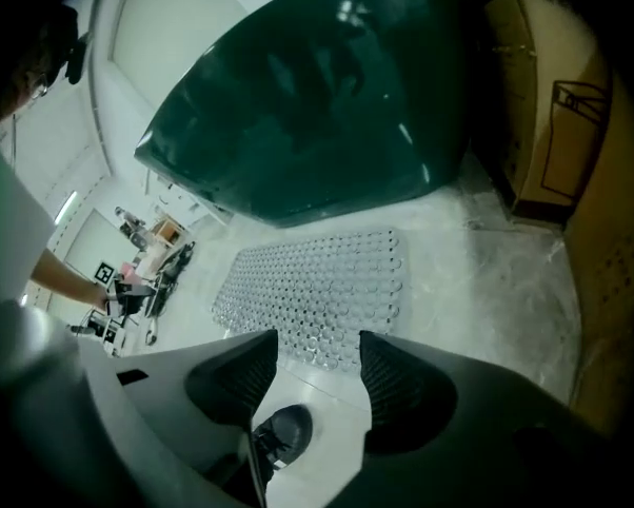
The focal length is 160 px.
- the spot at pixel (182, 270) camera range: 114.6 centimeters
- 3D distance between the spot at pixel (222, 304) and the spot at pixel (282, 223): 39.0 centimeters
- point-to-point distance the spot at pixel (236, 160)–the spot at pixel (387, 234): 41.6 centimeters
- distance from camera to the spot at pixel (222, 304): 56.0 centimeters
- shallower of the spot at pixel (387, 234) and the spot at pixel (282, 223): the spot at pixel (387, 234)
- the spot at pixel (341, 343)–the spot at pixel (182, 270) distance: 148.3 centimeters
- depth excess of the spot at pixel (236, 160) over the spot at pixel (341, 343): 5.3 centimeters
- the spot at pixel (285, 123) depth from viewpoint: 25.7 centimeters
